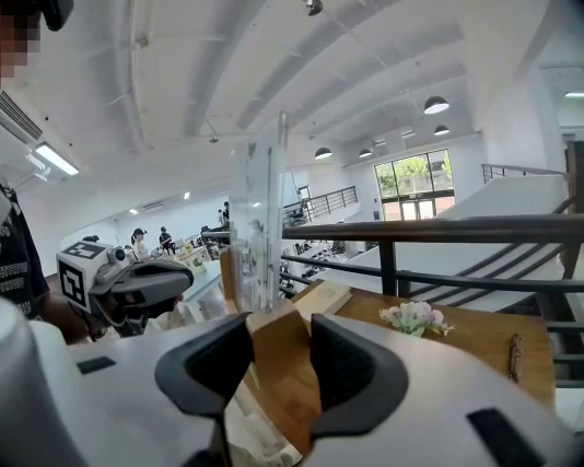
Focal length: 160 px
Q: how far away is the spot at pixel 212,268 from the camera in this shot
1: 3.4 m
2: 1.6 m
A: 2
Q: Can you tell how far the spot at pixel 340,294 is from the camera?
1: 0.4 m
2: 0.7 m
A: 2
Q: Can you tell how far the spot at pixel 330,301 is from the camera?
1: 0.9 m
2: 0.6 m
A: 2
